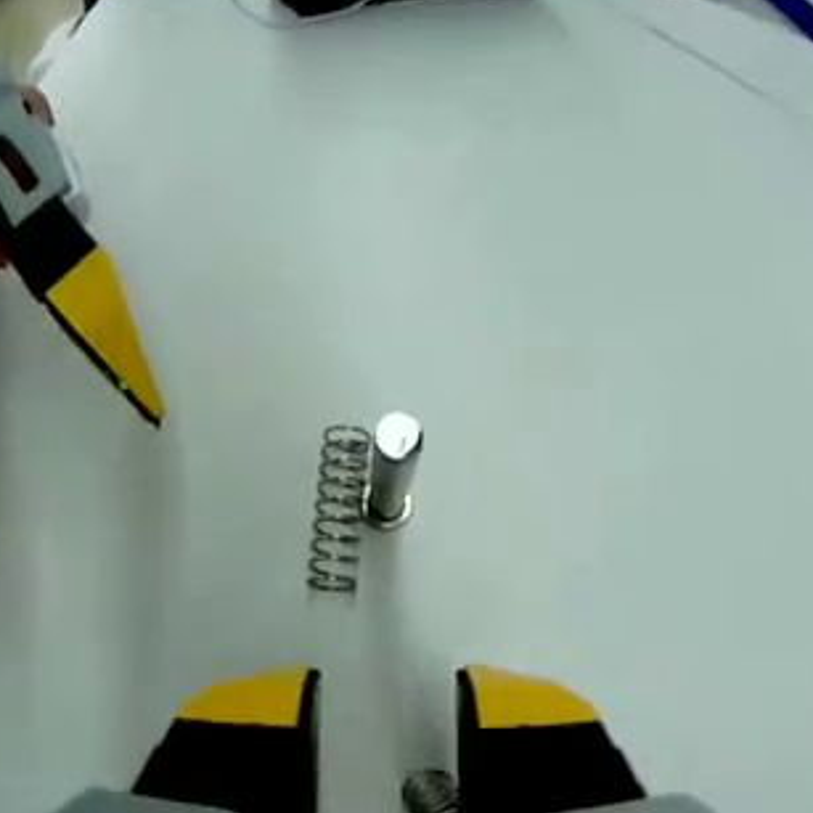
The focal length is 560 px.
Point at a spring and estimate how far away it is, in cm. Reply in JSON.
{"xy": [332, 573], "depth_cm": 17.0}
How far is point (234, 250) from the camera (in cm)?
22.5
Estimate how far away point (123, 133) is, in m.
0.262
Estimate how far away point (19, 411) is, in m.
0.186
